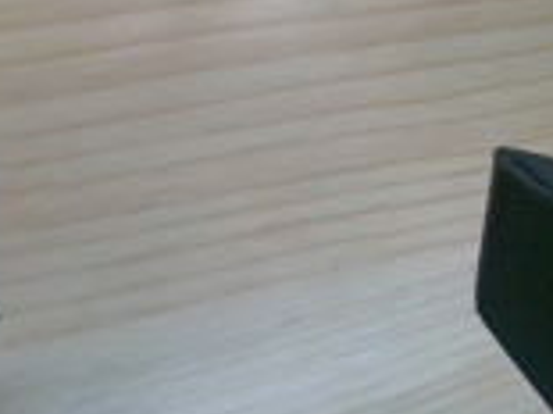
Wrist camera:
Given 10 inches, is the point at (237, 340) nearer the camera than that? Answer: Yep.
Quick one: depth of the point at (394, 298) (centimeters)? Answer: That's 16.0 centimeters.
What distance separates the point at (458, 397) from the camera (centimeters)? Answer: 15.2 centimeters.
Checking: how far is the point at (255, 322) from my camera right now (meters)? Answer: Looks like 0.149 meters.
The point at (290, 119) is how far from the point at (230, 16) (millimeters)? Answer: Just about 33 millimeters.
